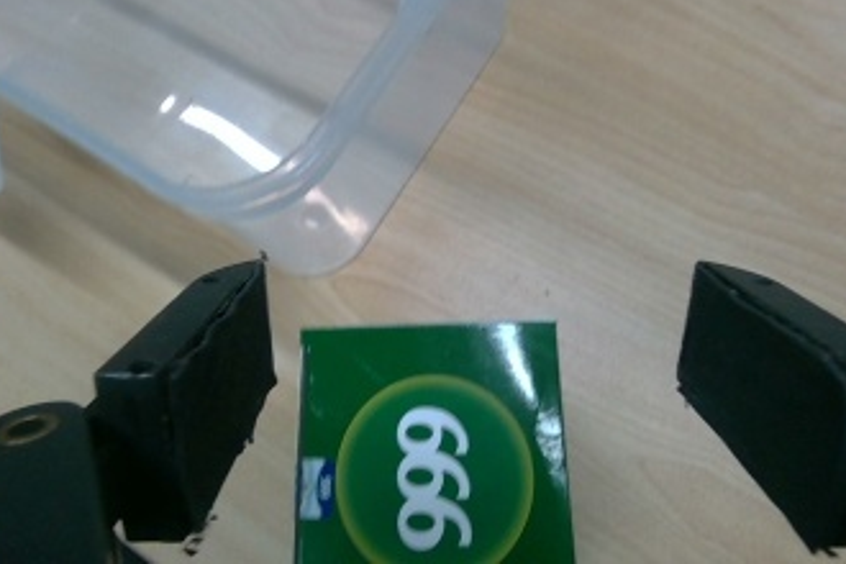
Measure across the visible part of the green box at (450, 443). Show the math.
Actual span ≈ 7.1 cm
Endpoints: (301, 443), (562, 443)
Span in the image = 562 - 301 = 261 px
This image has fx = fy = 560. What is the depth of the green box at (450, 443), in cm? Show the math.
Distance = focal length · actual span / span in the image = 560 · 7.1 / 261 = 15.2 cm
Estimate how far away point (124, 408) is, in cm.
6.4
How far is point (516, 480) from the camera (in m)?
0.15
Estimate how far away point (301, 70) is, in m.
0.28
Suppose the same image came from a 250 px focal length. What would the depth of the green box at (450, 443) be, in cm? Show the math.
Distance = focal length · actual span / span in the image = 250 · 7.1 / 261 = 6.8 cm
